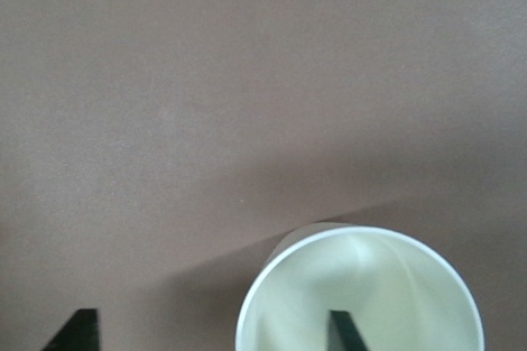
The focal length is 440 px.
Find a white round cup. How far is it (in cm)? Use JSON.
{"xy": [409, 304], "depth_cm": 16.9}
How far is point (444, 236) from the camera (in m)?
0.213
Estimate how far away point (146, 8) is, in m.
0.219
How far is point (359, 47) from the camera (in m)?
0.214
